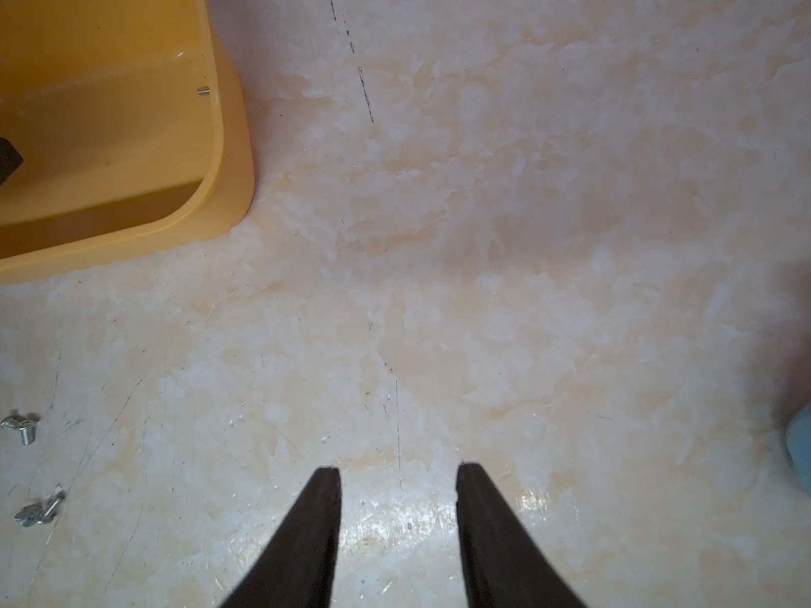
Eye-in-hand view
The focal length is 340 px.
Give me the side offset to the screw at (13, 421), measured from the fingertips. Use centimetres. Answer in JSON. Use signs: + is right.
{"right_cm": -28.1}

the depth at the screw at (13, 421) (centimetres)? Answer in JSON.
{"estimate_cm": 25.1}

